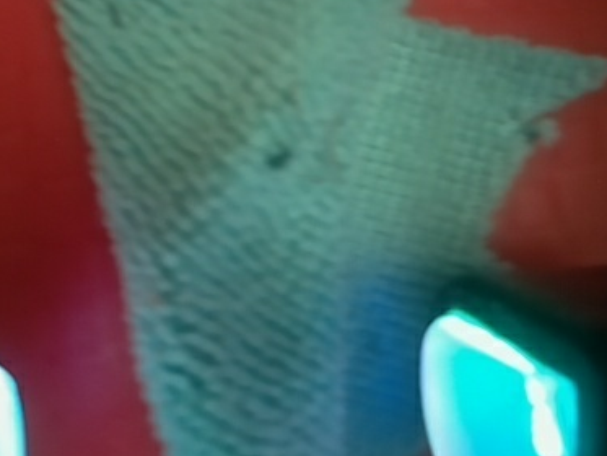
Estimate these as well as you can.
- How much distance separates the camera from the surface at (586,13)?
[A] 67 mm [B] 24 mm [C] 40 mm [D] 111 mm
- [D] 111 mm
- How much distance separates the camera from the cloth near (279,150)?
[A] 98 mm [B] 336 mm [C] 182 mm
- [A] 98 mm
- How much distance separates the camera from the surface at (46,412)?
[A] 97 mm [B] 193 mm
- [A] 97 mm
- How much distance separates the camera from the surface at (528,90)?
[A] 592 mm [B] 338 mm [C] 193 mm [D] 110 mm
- [D] 110 mm
